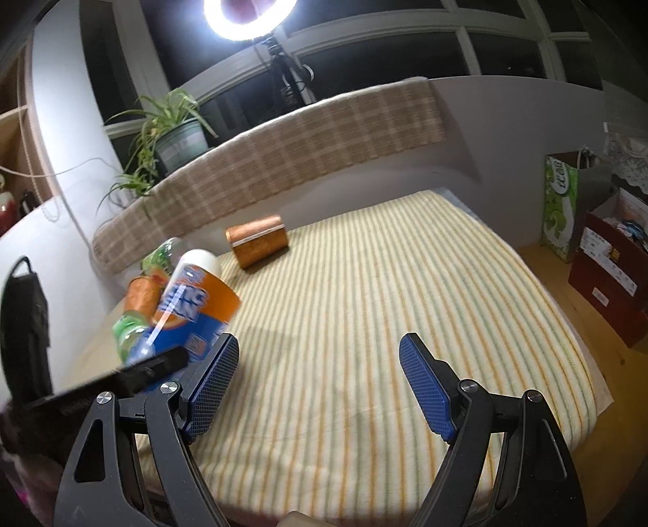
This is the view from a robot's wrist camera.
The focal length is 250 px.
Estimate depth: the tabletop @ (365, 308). The tabletop @ (365, 308) has a depth from the camera of 227 millimeters.
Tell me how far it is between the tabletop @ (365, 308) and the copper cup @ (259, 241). The straight-line distance between the tabletop @ (365, 308) and the copper cup @ (259, 241) is 192 millimeters.
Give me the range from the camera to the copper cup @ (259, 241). In this image, the depth of the copper cup @ (259, 241) is roughly 348 millimeters.
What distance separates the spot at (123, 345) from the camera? Measured from the camera, the spot at (123, 345) is 211 millimeters away.
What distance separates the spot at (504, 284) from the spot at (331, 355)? The spot at (331, 355) lies at a distance from the spot at (504, 284) of about 168 millimeters.
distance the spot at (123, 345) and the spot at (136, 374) The actual distance between the spot at (123, 345) and the spot at (136, 374) is close to 157 millimeters.
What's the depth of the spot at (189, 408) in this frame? The camera is separated from the spot at (189, 408) by 65 millimeters.
